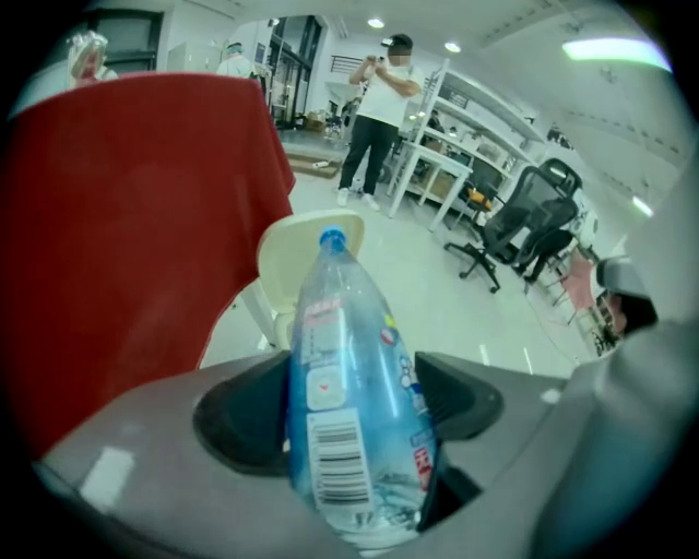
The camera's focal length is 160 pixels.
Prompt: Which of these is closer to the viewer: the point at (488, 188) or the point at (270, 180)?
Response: the point at (270, 180)

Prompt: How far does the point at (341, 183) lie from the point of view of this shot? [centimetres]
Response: roughly 157.3 cm

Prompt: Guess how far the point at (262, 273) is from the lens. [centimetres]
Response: roughly 21.2 cm

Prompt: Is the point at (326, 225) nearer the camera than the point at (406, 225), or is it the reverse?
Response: the point at (326, 225)

